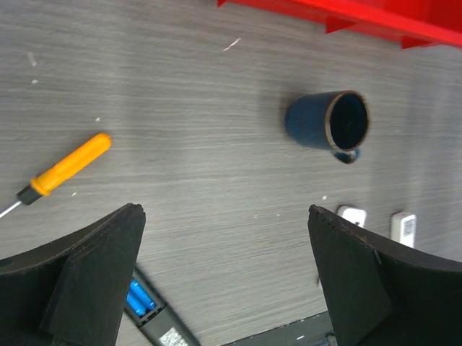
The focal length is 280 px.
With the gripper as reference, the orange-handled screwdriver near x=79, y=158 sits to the left.
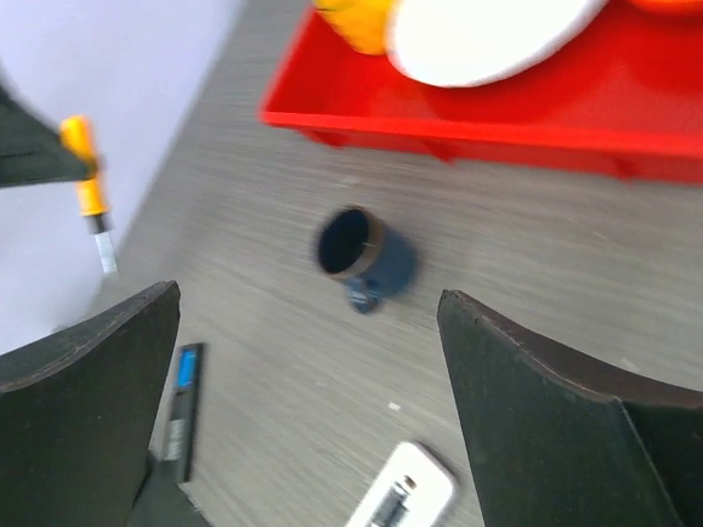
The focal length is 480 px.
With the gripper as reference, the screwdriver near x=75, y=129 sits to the left.
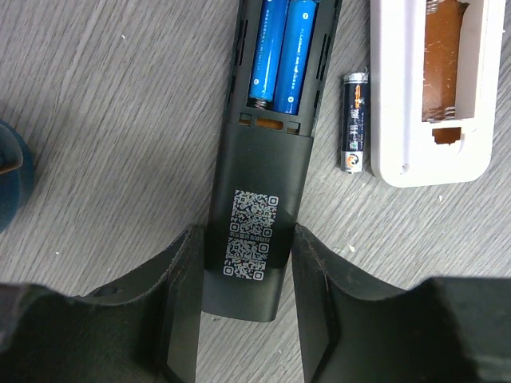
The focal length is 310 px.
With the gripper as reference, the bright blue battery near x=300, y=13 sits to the right.
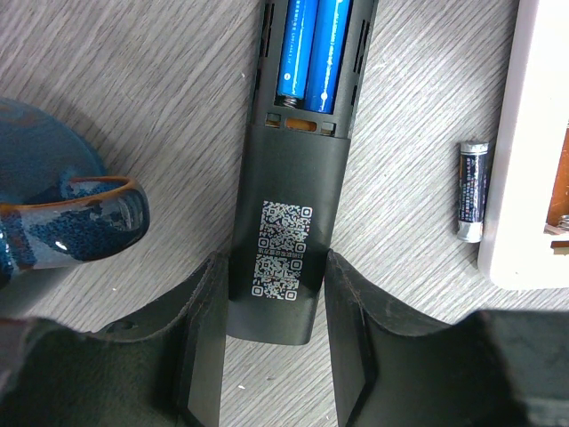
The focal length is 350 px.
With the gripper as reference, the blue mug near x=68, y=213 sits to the left.
